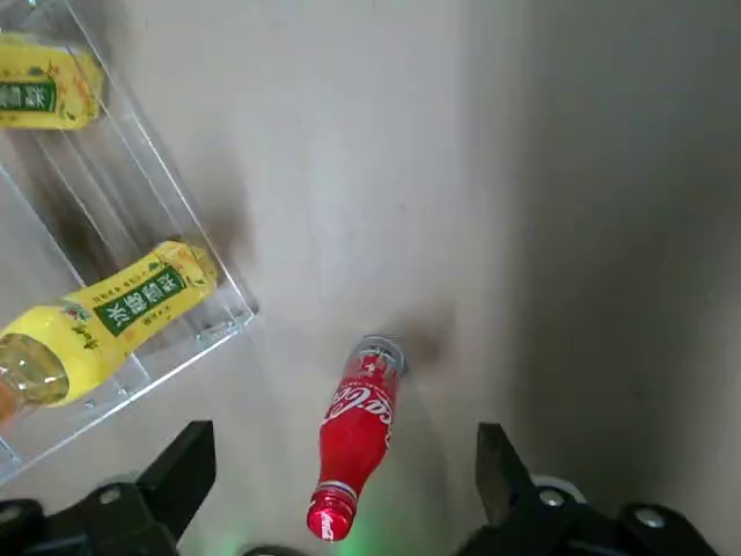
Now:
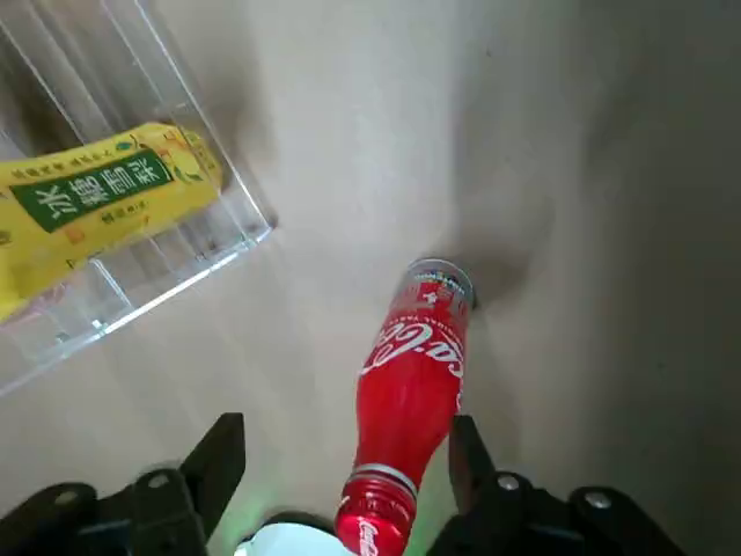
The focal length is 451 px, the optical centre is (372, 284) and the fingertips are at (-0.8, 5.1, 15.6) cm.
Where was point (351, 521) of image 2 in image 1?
[316, 516]
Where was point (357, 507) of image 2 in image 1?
[320, 507]
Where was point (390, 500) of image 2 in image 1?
[340, 502]
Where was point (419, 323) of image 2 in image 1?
[361, 387]
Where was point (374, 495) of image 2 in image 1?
[330, 499]
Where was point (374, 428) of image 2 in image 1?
[331, 458]
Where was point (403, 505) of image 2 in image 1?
[348, 505]
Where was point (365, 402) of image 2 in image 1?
[325, 442]
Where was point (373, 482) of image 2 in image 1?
[330, 491]
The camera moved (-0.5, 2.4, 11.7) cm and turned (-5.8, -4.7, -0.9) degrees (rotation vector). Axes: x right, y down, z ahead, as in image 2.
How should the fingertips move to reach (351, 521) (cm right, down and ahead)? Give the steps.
Same point in image 1: (316, 516)
Lens distortion: small
With the camera's turn undone = (316, 516) rotated by (5.8, 4.7, 0.9) degrees = (352, 459)
Disparity in y = 459 - 521 = -62 px
Pixels from centre = 459 - 284 = 175 px
Depth = (focal length · move down - pixels from centre · move ahead) / disparity = (451 · 2.4 - 175 · 11.7) / (-62) = (1082.4 - 2047.5) / (-62) = -965.1 / (-62) = 15.6 cm
Right of the camera = (x - centre x) · depth / focal length = (351 - 372) · 15.6 / 451 = -0.7 cm
Down from the camera = (y - centre y) · depth / focal length = (521 - 284) · 15.6 / 451 = 8.2 cm
Offset = (right, down, depth) - fingertips = (-0.7, 8.2, 15.6) - (-0.8, 5.1, 15.6) = (0.1, 3.1, 0.0) cm
Between the fingers? no
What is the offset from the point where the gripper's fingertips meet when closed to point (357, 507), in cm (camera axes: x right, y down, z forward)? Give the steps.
Same point in image 1: (320, 507)
Lens distortion: small
With the camera's turn undone = (320, 507) rotated by (5.8, 4.7, 0.9) degrees = (356, 451)
Disparity in y = 451 - 507 = -56 px
Pixels from centre = 451 - 284 = 167 px
Depth = (focal length · move down - pixels from centre · move ahead) / disparity = (451 · 2.4 - 167 · 11.7) / (-56) = (1082.4 - 1953.9) / (-56) = -871.5 / (-56) = 15.6 cm
Right of the camera = (x - centre x) · depth / focal length = (357 - 372) · 15.6 / 451 = -0.5 cm
Down from the camera = (y - centre y) · depth / focal length = (507 - 284) · 15.6 / 451 = 7.7 cm
Offset = (right, down, depth) - fingertips = (-0.5, 7.7, 15.6) - (-0.8, 5.1, 15.6) = (0.3, 2.6, 0.0) cm
Between the fingers? no
